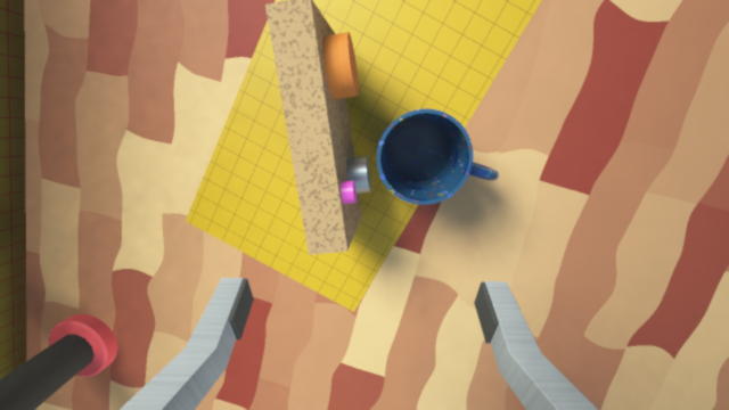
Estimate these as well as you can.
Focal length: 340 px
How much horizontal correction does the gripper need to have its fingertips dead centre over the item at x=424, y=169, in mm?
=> 52 mm
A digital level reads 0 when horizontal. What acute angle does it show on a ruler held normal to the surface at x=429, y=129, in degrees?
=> 90°
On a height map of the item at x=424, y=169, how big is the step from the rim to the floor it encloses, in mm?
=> 102 mm
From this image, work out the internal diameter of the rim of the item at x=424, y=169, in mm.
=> 74 mm
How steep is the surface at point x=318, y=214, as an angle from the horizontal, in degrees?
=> 0°
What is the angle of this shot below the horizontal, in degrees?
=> 76°
